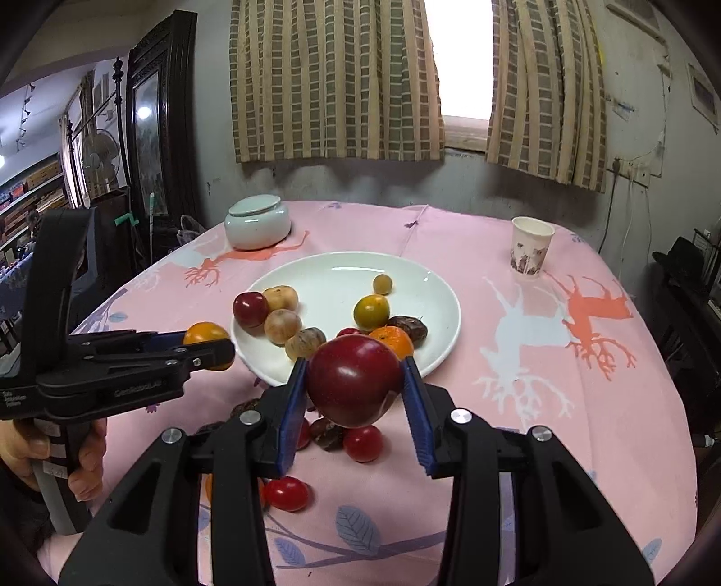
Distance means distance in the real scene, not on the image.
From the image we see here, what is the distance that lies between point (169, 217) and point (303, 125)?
2.980 feet

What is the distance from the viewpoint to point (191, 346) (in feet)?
0.494

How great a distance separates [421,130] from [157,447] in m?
1.019

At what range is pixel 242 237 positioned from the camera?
49.4 centimetres

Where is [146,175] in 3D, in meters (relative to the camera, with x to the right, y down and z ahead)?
(-1.255, -0.710, 1.182)

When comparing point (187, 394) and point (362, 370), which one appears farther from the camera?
point (187, 394)

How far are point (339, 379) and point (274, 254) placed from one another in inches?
16.36

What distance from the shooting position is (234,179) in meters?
1.273

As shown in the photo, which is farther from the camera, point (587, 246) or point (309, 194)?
point (309, 194)

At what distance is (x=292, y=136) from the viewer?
1019 mm

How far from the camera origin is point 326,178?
112.4 centimetres

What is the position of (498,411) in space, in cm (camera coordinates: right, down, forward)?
(12.9, 10.6, 21.3)

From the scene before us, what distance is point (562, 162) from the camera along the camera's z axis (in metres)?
0.617

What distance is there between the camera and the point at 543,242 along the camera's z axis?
0.337 metres

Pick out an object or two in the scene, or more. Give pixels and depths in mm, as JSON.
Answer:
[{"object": "dark red plum", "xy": [354, 381], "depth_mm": 100}]

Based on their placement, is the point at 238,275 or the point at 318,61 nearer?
the point at 238,275

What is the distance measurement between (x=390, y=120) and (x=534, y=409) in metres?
0.959

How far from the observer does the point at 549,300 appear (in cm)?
32.8
